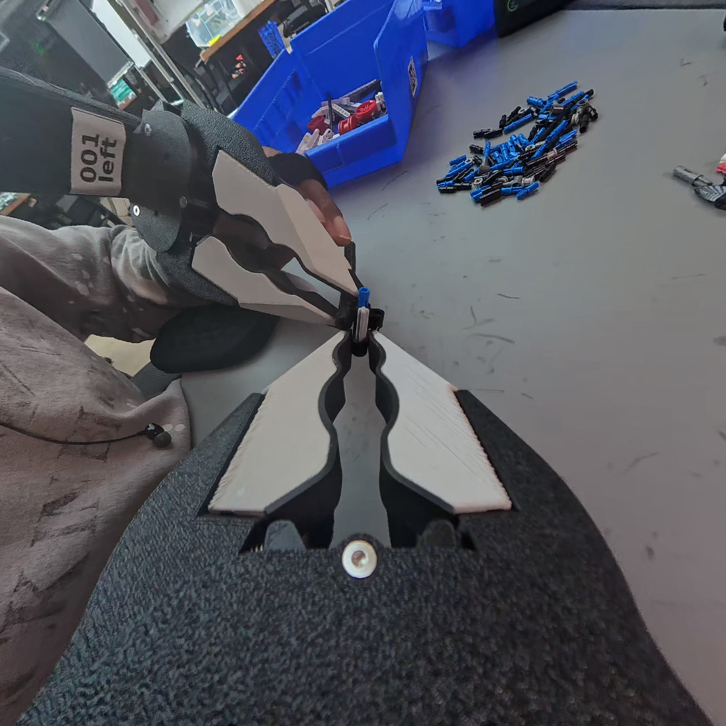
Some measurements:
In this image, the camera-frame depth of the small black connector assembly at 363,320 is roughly 0.134 metres.
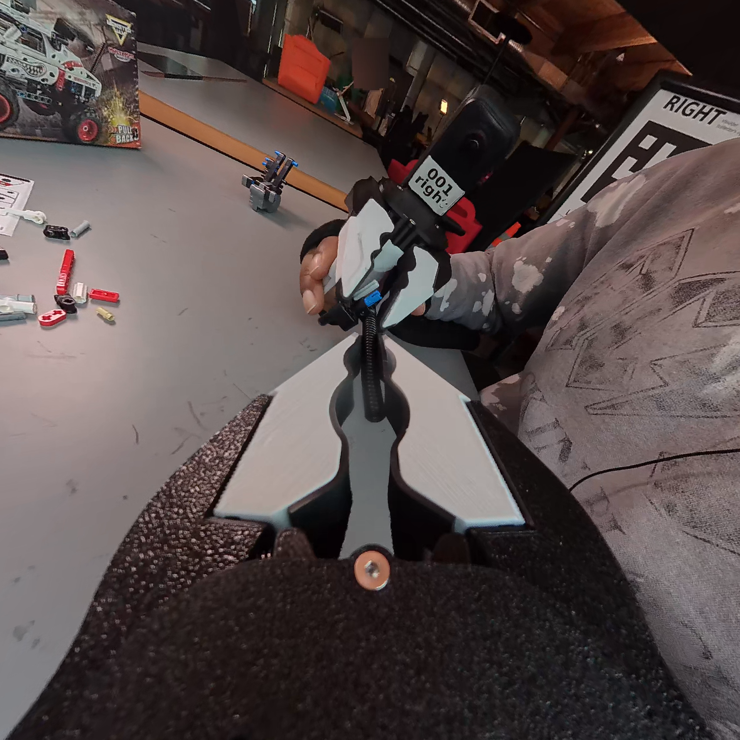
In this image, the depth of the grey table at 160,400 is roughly 0.201 metres.
